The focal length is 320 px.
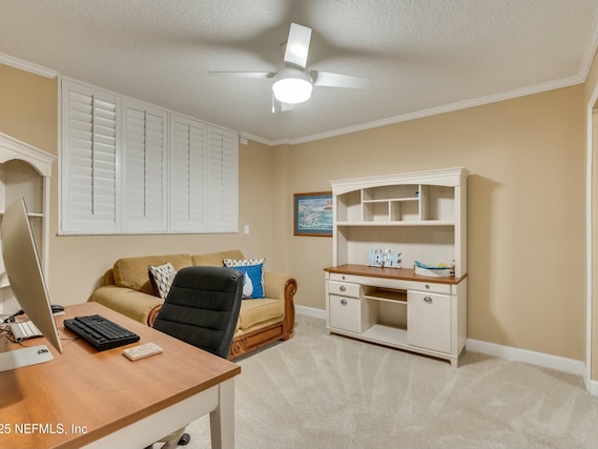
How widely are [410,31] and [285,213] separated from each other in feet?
9.59

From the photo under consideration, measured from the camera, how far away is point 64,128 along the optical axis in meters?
2.75

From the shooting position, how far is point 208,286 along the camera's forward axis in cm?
160

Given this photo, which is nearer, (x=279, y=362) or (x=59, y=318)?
(x=59, y=318)

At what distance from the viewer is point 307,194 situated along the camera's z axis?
435cm

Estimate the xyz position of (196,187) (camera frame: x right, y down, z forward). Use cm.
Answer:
(-119, -43, 373)

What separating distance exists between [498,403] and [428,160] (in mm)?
2282

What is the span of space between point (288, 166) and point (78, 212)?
2598 mm

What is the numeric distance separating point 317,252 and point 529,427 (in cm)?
276

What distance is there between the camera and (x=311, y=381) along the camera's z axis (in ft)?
8.24

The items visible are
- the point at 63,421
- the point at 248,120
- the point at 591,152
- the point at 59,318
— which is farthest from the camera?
the point at 248,120

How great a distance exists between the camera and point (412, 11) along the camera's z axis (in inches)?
72.1

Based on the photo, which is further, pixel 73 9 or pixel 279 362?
pixel 279 362

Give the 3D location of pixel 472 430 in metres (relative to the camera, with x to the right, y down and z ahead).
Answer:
(1.05, 1.24, 1.89)

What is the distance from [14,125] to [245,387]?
267 cm

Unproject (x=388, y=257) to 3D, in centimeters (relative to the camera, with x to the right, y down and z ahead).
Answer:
(101, 37, 354)

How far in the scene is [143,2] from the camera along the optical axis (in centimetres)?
182

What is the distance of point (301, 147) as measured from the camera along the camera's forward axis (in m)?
4.47

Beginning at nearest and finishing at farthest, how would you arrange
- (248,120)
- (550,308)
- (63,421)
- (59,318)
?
(63,421) → (59,318) → (550,308) → (248,120)

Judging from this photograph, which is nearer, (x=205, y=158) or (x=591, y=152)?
(x=591, y=152)

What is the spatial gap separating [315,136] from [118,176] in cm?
239

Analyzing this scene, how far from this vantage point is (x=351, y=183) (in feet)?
11.7

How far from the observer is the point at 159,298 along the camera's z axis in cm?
279
